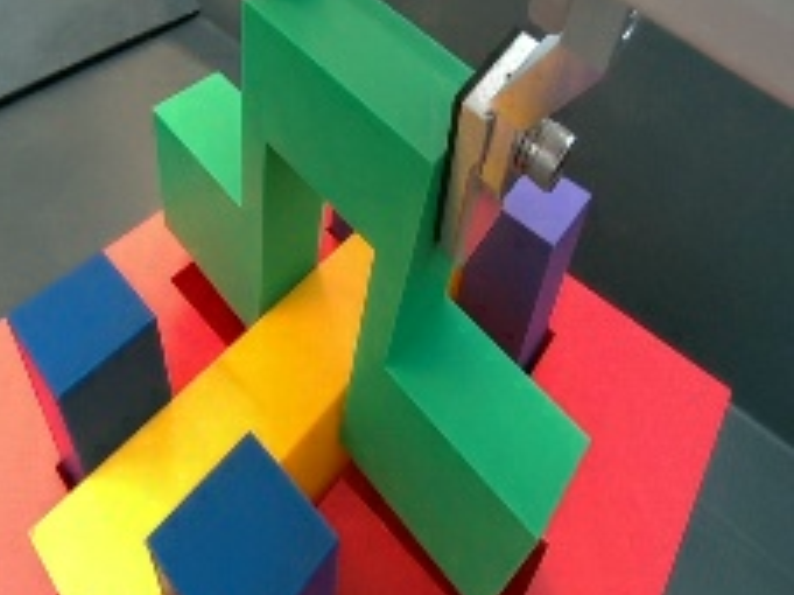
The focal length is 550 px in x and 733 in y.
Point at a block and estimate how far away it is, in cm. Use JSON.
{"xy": [246, 565], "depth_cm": 11.4}
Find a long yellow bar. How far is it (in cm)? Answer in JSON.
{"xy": [285, 379], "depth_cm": 17.5}
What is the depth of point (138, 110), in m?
0.407
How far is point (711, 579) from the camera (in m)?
0.230
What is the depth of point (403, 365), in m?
0.146
